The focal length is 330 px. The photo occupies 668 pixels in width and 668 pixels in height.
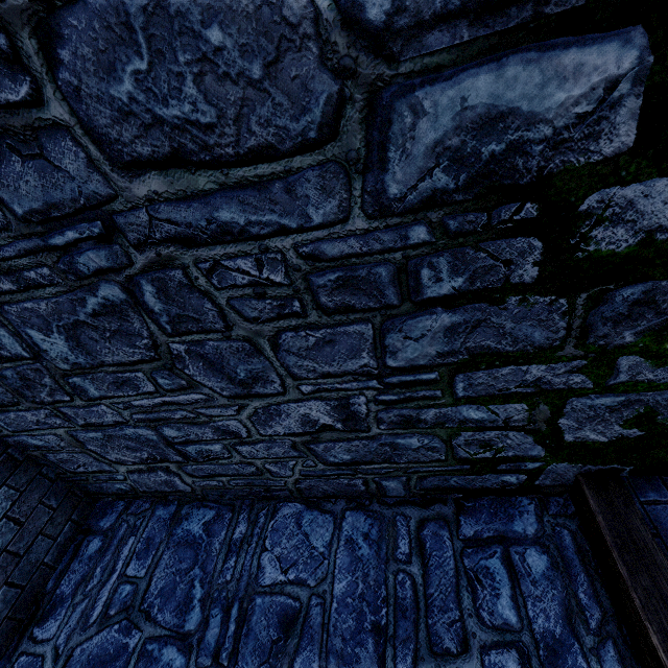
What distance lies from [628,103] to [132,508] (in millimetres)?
4556

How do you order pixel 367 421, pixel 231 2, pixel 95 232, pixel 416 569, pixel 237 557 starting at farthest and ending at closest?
pixel 237 557
pixel 416 569
pixel 367 421
pixel 95 232
pixel 231 2

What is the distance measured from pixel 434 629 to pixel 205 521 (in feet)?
6.88

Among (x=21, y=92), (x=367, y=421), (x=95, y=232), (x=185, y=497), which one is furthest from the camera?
(x=185, y=497)

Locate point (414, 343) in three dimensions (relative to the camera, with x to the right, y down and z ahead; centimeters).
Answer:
(41, 5, 169)

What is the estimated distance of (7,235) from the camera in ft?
4.97

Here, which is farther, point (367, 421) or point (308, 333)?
point (367, 421)

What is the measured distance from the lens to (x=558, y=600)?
2.12m

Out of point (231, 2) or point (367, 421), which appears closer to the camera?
point (231, 2)

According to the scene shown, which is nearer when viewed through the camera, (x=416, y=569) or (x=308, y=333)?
(x=308, y=333)

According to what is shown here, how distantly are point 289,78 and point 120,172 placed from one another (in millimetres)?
741

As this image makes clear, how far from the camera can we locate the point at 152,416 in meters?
2.39

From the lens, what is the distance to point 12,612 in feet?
9.12

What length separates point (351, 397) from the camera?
6.62 ft

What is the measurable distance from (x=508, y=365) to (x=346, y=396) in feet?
2.97

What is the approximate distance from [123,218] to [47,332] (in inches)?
40.8

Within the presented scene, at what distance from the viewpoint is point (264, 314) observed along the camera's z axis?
1.67 meters

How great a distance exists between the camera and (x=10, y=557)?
9.25 ft

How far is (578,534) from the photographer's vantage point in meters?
2.34

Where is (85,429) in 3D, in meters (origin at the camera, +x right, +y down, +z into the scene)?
(-1.95, 0.75, 2.61)

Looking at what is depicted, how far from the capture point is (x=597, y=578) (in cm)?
215

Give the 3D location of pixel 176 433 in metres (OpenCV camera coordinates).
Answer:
(-1.18, 0.75, 2.51)

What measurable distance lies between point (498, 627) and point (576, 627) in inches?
17.5
